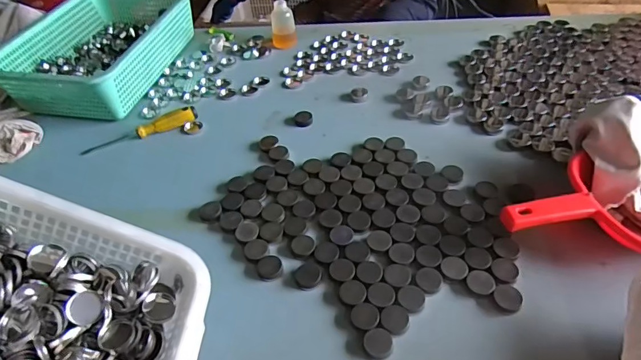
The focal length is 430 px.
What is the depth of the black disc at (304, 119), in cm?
79.8
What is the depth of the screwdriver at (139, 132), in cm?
80.0
